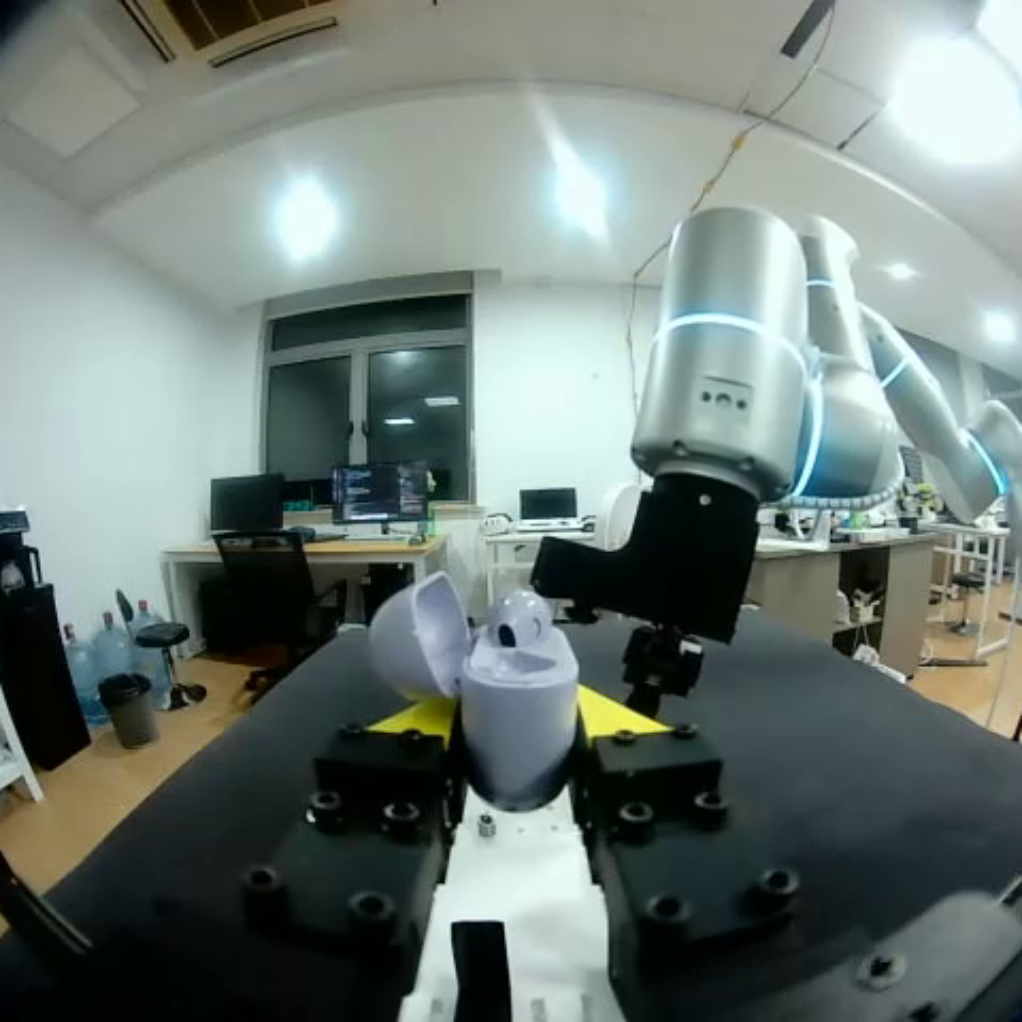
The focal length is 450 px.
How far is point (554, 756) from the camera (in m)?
0.088
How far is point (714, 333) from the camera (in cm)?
20.4
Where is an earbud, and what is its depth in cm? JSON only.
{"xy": [522, 616], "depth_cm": 10.3}
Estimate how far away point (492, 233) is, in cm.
221.6
